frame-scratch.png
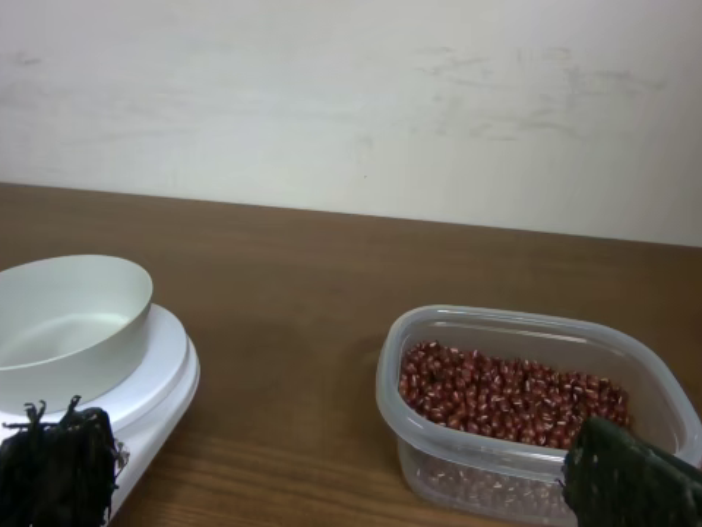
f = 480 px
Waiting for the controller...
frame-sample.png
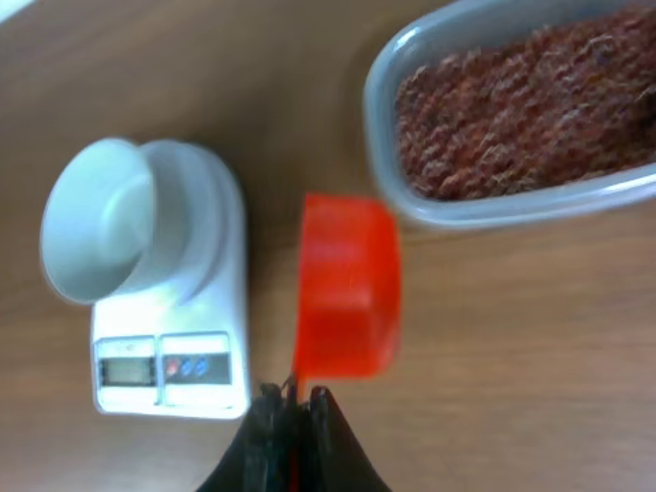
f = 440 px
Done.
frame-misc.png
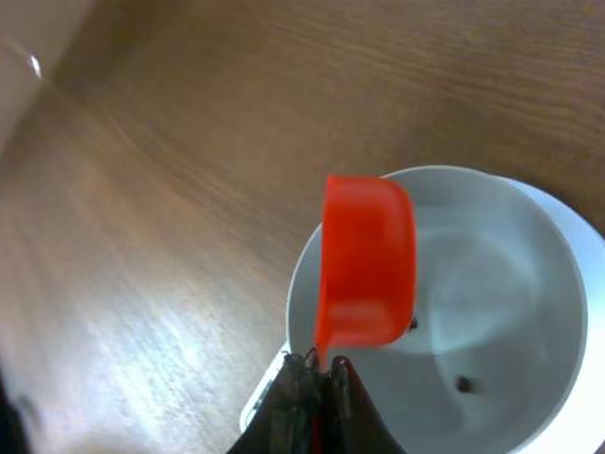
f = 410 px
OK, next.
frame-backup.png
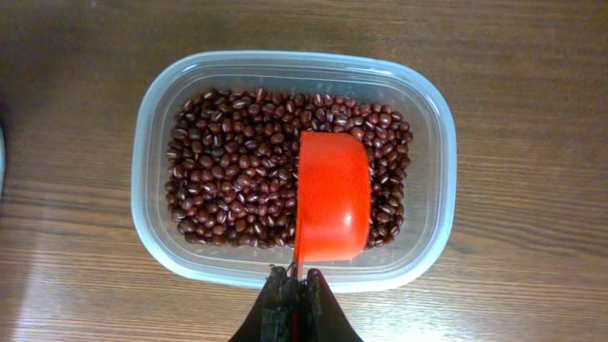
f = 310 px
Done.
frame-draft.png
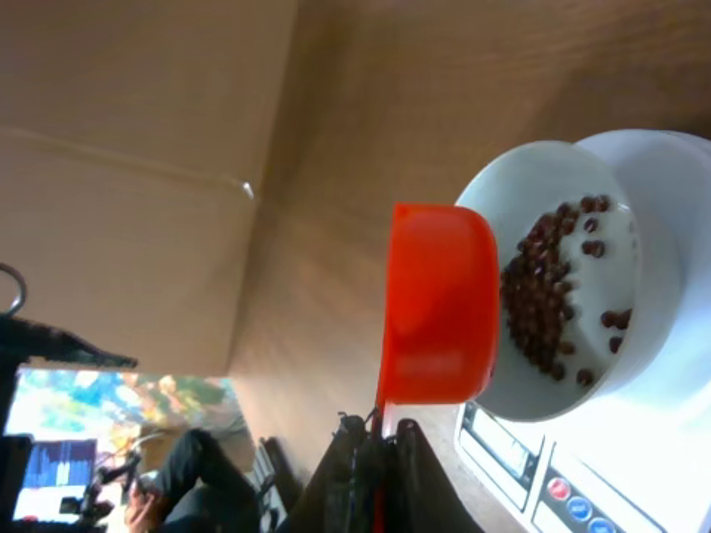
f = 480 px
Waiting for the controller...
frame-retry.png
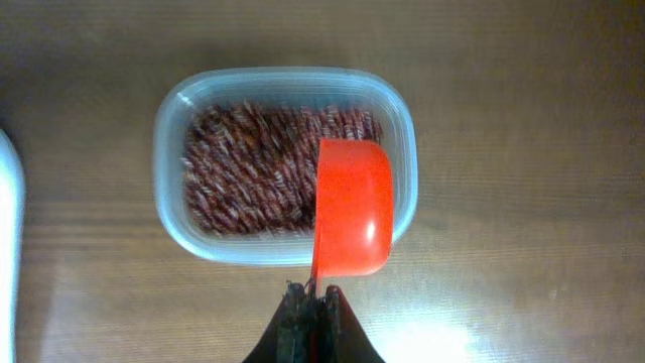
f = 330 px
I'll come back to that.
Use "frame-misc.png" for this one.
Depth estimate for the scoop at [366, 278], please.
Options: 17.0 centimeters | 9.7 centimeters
9.7 centimeters
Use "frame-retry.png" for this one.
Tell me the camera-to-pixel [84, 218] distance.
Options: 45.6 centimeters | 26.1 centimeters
26.1 centimeters
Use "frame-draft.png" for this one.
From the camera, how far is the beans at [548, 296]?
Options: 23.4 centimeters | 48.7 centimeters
23.4 centimeters
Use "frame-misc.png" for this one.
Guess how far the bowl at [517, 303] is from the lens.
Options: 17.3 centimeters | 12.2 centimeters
17.3 centimeters
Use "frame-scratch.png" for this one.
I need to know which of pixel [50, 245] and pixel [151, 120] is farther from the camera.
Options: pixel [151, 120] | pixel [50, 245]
pixel [151, 120]
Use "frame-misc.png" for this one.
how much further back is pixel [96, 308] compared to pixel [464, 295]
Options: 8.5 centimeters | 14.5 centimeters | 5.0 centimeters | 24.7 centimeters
24.7 centimeters
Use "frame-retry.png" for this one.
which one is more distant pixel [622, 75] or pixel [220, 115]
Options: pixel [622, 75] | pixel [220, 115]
pixel [622, 75]
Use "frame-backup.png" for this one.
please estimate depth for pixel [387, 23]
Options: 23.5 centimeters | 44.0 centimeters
23.5 centimeters
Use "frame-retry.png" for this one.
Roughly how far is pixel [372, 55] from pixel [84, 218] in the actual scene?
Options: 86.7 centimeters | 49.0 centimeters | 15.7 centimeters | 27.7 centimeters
27.7 centimeters
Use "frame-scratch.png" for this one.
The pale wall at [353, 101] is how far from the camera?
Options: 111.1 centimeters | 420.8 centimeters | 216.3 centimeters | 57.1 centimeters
57.1 centimeters
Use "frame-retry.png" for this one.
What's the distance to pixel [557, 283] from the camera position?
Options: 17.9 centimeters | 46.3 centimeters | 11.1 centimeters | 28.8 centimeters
28.8 centimeters
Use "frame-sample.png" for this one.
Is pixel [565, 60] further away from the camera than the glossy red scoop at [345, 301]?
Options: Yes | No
Yes
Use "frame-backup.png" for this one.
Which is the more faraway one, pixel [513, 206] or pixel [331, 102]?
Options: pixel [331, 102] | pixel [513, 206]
pixel [513, 206]
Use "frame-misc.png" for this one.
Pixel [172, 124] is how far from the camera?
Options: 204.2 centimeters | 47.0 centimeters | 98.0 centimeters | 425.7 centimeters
47.0 centimeters
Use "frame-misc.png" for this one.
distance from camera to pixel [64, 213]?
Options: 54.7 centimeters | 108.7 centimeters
54.7 centimeters
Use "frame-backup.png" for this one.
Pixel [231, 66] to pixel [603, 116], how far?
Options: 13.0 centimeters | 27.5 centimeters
27.5 centimeters
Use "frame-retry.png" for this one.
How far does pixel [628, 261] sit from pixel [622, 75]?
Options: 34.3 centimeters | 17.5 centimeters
17.5 centimeters
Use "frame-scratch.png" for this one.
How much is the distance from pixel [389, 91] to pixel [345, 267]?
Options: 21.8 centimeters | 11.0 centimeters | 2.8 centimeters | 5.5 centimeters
21.8 centimeters
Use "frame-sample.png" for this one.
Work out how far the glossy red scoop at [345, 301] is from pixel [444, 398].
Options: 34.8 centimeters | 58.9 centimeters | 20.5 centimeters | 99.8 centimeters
20.5 centimeters
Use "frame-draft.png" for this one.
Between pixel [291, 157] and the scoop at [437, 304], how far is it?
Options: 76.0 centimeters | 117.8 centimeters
76.0 centimeters
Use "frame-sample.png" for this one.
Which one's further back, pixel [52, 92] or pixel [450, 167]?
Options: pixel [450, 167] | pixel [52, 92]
pixel [52, 92]
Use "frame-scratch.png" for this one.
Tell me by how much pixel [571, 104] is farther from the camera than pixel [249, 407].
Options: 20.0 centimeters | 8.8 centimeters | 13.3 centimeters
20.0 centimeters
